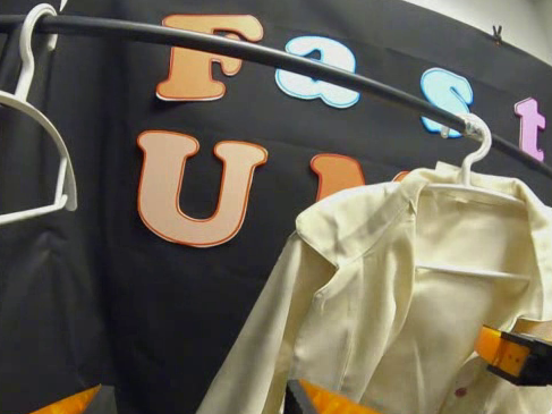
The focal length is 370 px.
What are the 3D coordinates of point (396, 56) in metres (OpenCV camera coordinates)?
(0.402, -0.533, 1.013)

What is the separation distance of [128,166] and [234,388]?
739 millimetres

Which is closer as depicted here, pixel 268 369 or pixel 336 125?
pixel 268 369

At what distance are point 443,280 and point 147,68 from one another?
2.963 ft

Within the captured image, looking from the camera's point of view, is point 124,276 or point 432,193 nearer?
point 432,193

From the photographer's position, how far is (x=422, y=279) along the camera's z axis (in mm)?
394

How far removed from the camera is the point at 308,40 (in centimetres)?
98.0

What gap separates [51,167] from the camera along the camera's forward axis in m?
0.840

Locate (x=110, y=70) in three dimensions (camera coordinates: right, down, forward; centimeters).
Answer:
(-45.1, -45.4, 89.1)

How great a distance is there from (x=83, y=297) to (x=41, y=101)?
26.15 inches

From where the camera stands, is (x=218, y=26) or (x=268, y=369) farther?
(x=218, y=26)

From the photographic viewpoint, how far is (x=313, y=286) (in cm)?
41.0

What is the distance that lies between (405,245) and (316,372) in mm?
199

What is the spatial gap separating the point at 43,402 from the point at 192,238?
0.735 m

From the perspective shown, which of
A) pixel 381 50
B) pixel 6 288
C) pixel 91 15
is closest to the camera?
pixel 6 288

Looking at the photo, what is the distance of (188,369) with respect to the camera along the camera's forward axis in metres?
0.980

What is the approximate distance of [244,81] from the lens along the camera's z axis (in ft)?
3.074

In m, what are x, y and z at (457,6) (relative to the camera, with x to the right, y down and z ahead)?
(0.780, -0.896, 1.095)

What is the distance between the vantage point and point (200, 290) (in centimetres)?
95.4

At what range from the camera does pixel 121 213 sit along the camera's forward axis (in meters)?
0.947

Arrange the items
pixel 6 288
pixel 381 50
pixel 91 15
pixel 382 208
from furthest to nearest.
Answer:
pixel 381 50, pixel 91 15, pixel 6 288, pixel 382 208

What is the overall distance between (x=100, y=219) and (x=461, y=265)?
92.8 cm

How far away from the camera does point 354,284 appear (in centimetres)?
39.3
